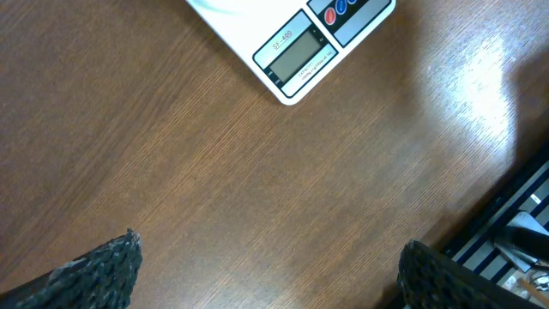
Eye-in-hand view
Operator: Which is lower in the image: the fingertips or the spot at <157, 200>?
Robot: the fingertips
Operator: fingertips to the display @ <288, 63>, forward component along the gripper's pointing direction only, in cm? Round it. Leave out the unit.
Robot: 21
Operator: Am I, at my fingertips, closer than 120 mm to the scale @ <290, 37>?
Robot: no
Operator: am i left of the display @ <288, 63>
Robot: yes
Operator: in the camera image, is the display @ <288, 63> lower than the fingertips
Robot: no
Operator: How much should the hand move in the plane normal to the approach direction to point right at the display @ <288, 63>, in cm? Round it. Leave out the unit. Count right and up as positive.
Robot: [1, 3]
